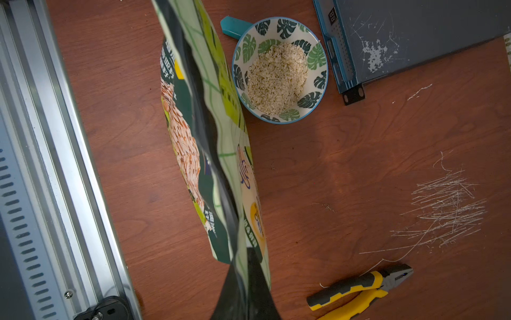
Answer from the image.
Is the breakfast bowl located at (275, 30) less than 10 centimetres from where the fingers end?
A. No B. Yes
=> A. No
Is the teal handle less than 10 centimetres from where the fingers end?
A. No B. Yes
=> A. No
